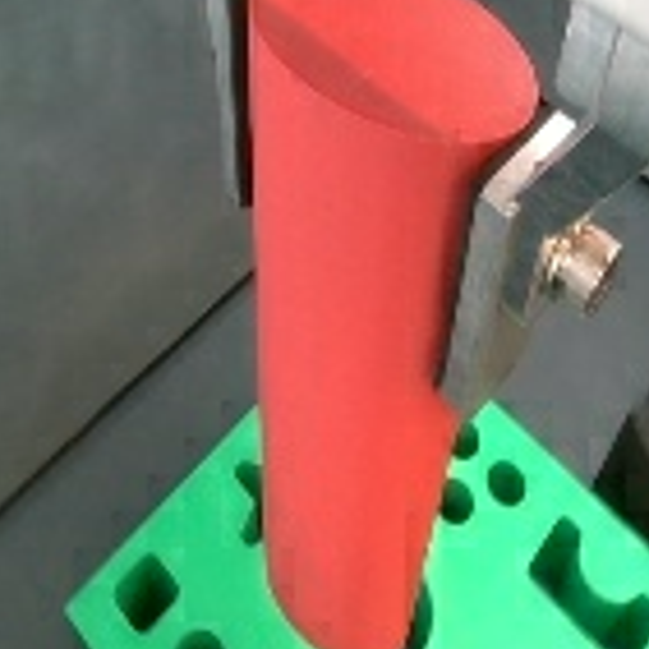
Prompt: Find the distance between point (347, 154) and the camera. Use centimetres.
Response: 12.6 cm.

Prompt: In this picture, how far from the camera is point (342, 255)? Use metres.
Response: 0.137 m.

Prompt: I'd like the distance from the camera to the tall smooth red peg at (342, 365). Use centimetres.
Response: 15.1 cm.

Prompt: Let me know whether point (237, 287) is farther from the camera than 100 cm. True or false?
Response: False.

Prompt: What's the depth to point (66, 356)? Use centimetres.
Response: 45.5 cm.

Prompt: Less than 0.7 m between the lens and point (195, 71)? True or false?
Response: True.

